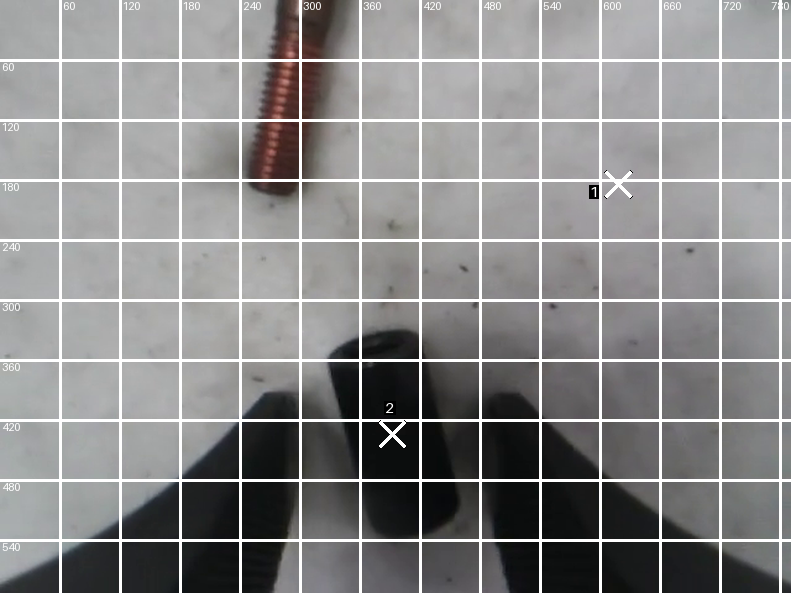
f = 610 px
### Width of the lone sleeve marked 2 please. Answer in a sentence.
The true width of the lone sleeve marked 2 is 1.7 cm.

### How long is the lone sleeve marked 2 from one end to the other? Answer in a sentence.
Based on the photo, the length of the lone sleeve marked 2 is estimated at 3.8 cm.

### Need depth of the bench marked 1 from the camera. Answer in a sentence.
Along the camera's viewing axis, the bench marked 1 is 11.6 cm out.

